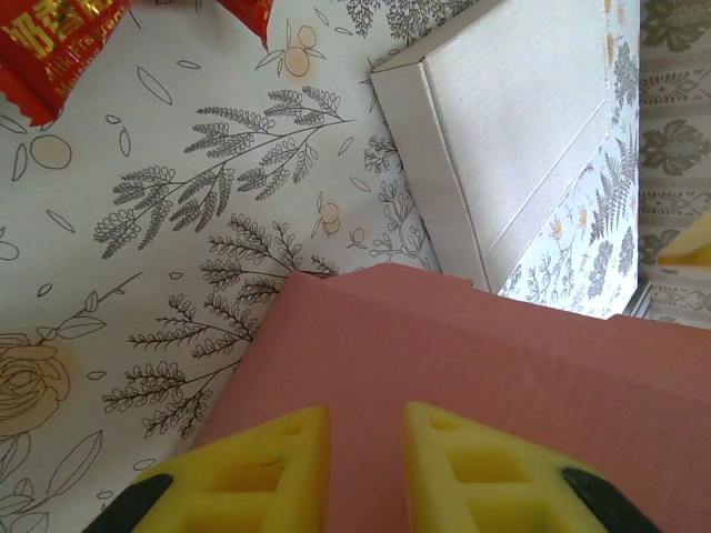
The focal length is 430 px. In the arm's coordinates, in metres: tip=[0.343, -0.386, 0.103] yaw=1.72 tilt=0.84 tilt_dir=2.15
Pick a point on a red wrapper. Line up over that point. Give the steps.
Red wrapper: at (50, 38)
Where the gripper would land: (199, 344)
Error right in the image ≈ -0.040 m
Error up in the image ≈ 0.083 m
Image right, in the arm's axes = (cos(yaw), sin(yaw)) = (cos(1.72), sin(1.72)) = (-0.149, 0.989)
Image up, in the arm's axes = (-sin(yaw), cos(yaw)) = (-0.989, -0.149)
Move = error right × image right + error up × image up = -0.040 × (-0.149, 0.989) + 0.083 × (-0.989, -0.149) = (-0.076, -0.052) m
Target = tip + move = (0.343, -0.386) + (-0.076, -0.052) = (0.267, -0.438) m
Length of the move = √((-0.076)² + (-0.052)²) = 0.092 m
Lined up to begin with (within 0.02 m)? 0.092 ≥ 0.02, so no
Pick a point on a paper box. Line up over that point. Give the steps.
Paper box: at (494, 102)
Where the gripper would land: (199, 344)
Error right in the image ≈ 0.135 m
Error up in the image ≈ 0.094 m
Image right, in the arm's axes = (cos(yaw), sin(yaw)) = (cos(1.72), sin(1.72)) = (-0.149, 0.989)
Image up, in the arm's axes = (-sin(yaw), cos(yaw)) = (-0.989, -0.149)
Move = error right × image right + error up × image up = 0.135 × (-0.149, 0.989) + 0.094 × (-0.989, -0.149) = (-0.113, 0.120) m
Target = tip + move = (0.343, -0.386) + (-0.113, 0.120) = (0.230, -0.266) m
Length of the move = √((-0.113)² + 0.120²) = 0.165 m
Lined up to begin with (within 0.02 m)? 0.165 ≥ 0.02, so no
